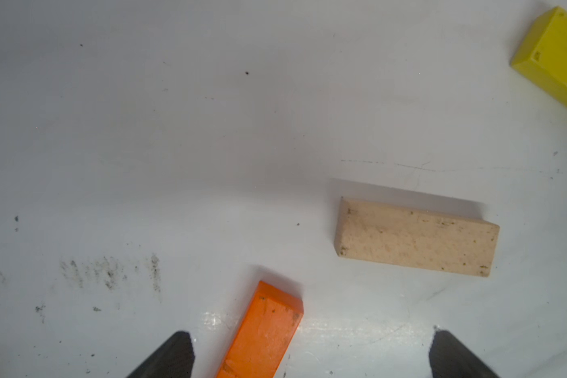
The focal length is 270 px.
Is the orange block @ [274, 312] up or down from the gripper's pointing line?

Move down.

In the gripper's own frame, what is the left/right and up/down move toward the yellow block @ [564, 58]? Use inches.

Move the gripper 5.1 in to the right and 3.3 in up.

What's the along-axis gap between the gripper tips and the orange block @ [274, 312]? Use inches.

Looks like 1.7 in.

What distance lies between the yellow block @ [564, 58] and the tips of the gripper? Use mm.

I estimate 179 mm.

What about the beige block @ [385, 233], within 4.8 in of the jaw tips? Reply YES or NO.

YES.

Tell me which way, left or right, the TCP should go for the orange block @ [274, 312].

Easy: left.

